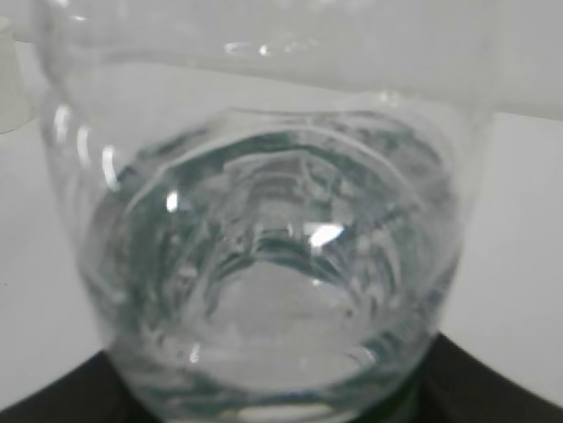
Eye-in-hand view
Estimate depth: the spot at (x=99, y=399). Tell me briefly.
From the lens, the spot at (x=99, y=399) is about 68 millimetres away.

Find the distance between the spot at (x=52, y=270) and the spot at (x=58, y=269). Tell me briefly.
The spot at (x=52, y=270) and the spot at (x=58, y=269) are 4 millimetres apart.

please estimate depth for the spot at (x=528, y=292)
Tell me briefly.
The spot at (x=528, y=292) sits 237 millimetres from the camera.

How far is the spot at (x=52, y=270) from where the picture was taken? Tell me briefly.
In camera coordinates, the spot at (x=52, y=270) has a depth of 266 millimetres.

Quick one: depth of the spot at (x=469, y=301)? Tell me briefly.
The distance between the lens and the spot at (x=469, y=301) is 235 millimetres.

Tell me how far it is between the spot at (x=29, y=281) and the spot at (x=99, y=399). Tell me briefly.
Measured in 3D, the distance from the spot at (x=29, y=281) to the spot at (x=99, y=399) is 225 millimetres.

